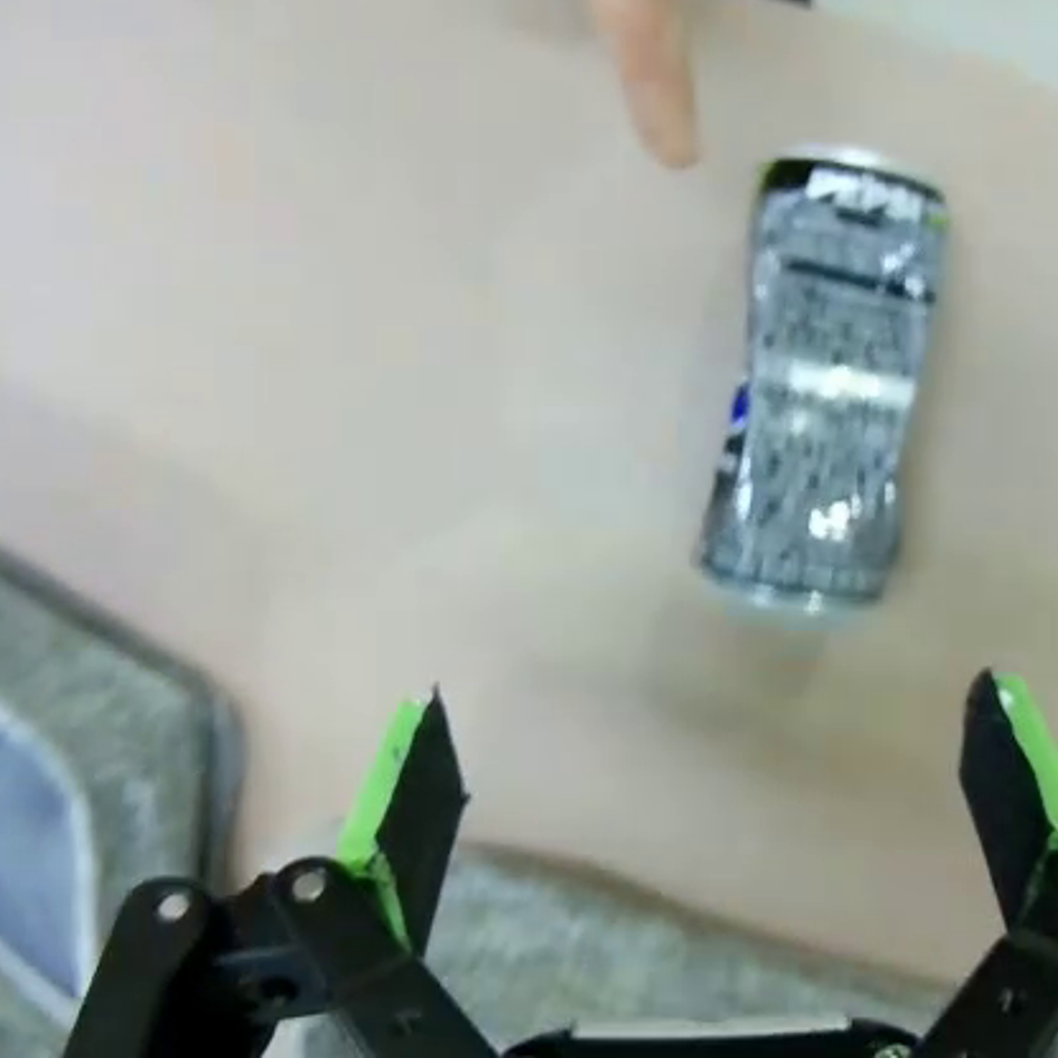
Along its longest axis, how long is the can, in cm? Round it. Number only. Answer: 11
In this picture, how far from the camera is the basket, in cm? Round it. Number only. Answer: 22
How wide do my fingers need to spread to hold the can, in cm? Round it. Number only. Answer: 4
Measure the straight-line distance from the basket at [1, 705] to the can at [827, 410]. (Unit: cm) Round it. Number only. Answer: 25
